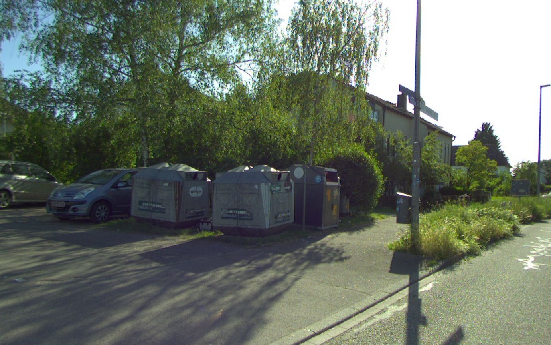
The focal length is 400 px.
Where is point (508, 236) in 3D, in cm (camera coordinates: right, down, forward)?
(748, 196, 1263)

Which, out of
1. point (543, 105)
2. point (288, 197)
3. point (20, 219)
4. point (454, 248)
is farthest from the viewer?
point (543, 105)

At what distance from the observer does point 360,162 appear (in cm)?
1519

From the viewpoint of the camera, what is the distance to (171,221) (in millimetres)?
9686

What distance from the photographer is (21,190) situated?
13.5 metres

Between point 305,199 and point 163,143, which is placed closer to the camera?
point 305,199

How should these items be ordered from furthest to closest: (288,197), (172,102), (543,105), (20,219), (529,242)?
(543,105)
(172,102)
(529,242)
(20,219)
(288,197)

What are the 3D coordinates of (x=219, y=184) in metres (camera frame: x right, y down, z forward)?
(-1.29, 0.27, 9.10)

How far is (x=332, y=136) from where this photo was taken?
15242 mm

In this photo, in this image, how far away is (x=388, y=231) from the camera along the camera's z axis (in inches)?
444

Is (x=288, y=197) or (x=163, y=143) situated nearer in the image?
(x=288, y=197)

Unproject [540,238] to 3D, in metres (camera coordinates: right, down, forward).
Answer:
(8.05, 1.94, 11.94)

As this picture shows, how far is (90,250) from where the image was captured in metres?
6.66

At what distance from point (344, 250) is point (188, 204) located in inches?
161

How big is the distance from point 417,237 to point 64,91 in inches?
495

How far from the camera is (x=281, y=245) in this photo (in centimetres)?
816

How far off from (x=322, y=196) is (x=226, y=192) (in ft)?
9.60

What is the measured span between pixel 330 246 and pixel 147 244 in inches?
145

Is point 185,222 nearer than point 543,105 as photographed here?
Yes

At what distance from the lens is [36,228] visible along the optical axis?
334 inches

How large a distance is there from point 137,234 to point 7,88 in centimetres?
918

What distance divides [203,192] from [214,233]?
5.75 feet

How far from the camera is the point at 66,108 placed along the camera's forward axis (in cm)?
1439
